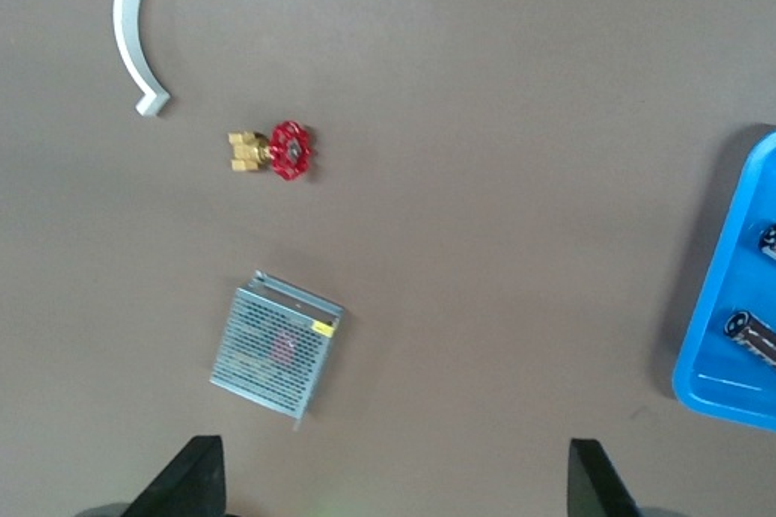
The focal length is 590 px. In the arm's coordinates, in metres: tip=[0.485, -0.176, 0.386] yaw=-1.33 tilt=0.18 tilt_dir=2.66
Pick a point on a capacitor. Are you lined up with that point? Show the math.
Capacitor: pixel (745, 326)
Where the gripper would land: (471, 221)
Gap right in the picture ≈ 0.240 m
Gap up in the picture ≈ -0.088 m
Picture right, in the arm's axes = (cos(yaw), sin(yaw)) = (cos(-1.33), sin(-1.33)) = (0.238, -0.971)
Picture up, in the arm's axes = (-sin(yaw), cos(yaw)) = (0.971, 0.238)
Move = gap right × picture right + gap up × picture up = 0.240 × (0.238, -0.971) + (-0.088) × (0.971, 0.238) = (-0.028, -0.254) m
New position = tip + move = (0.485, -0.176) + (-0.028, -0.254) = (0.457, -0.430) m
Distance to move = √((-0.028)² + (-0.254)²) = 0.256 m
Lined up (within 0.02 m)? 0.256 ≥ 0.02, so no
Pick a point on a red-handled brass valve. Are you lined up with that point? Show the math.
Red-handled brass valve: pixel (288, 151)
Where the gripper would land: (471, 221)
Gap right in the picture ≈ -0.157 m
Gap up in the picture ≈ 0.070 m
Picture right, in the arm's axes = (cos(yaw), sin(yaw)) = (cos(-1.33), sin(-1.33)) = (0.238, -0.971)
Picture up, in the arm's axes = (-sin(yaw), cos(yaw)) = (0.971, 0.238)
Move = gap right × picture right + gap up × picture up = -0.157 × (0.238, -0.971) + 0.070 × (0.971, 0.238) = (0.031, 0.169) m
New position = tip + move = (0.485, -0.176) + (0.031, 0.169) = (0.516, -0.007) m
Distance to move = √(0.031² + 0.169²) = 0.172 m
Lined up (within 0.02 m)? 0.172 ≥ 0.02, so no
